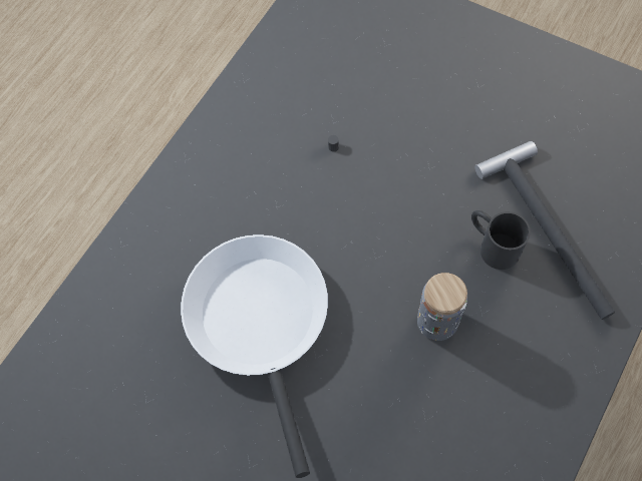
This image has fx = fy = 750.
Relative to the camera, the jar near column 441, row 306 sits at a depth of 110 cm.
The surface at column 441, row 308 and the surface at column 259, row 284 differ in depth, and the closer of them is the surface at column 441, row 308.
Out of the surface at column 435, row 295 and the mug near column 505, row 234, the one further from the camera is the mug near column 505, row 234.
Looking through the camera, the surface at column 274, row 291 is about 127 cm away.
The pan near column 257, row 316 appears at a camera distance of 126 cm.
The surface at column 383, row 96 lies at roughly 142 cm from the camera.
